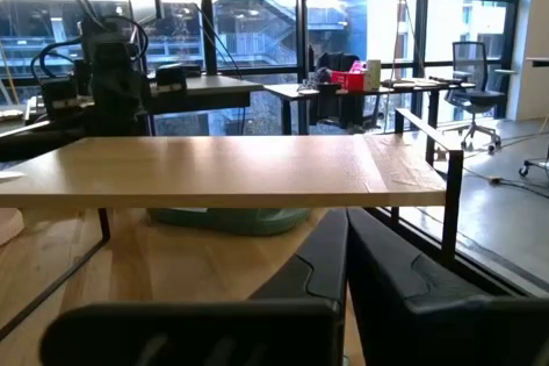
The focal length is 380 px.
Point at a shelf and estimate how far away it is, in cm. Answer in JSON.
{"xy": [202, 169], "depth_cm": 35.6}
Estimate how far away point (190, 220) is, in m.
0.578
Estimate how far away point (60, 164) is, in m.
0.377
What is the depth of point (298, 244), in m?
0.515
